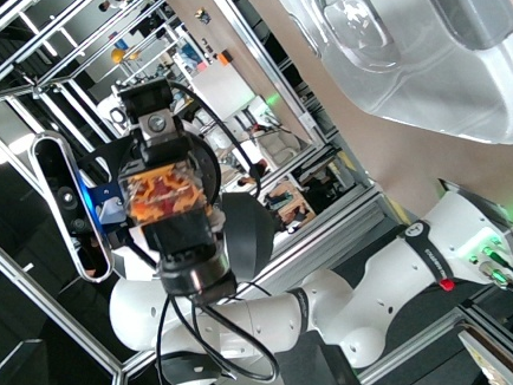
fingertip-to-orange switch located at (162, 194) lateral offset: left 1.5 centimetres
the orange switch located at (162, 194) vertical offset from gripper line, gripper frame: up 4.9 centimetres
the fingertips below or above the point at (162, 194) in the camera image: below
